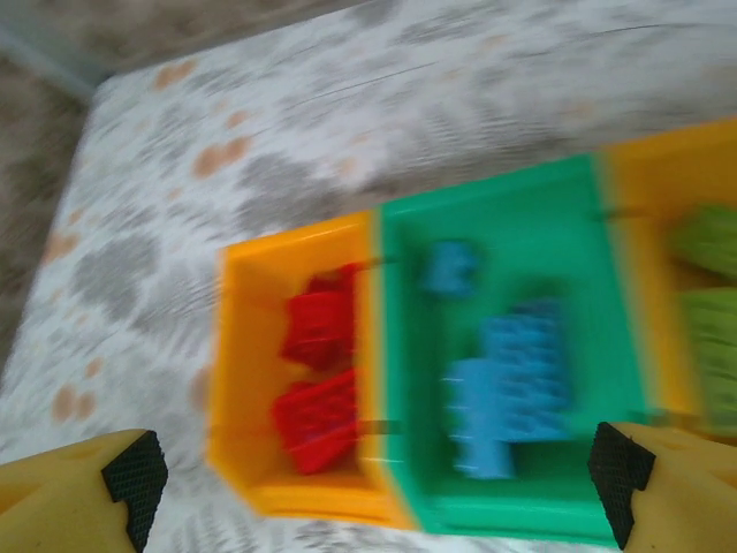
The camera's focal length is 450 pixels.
Held up as a printed transparency and seen from its printed side, which side of the red lego at (316, 419) would the blue lego at (454, 259) be on, left or right?
right
Starting at the blue lego at (454, 259) and applying the offset to the red lego at (316, 419) twice, on which side of the red lego at (316, 419) do you land, right or left?
left
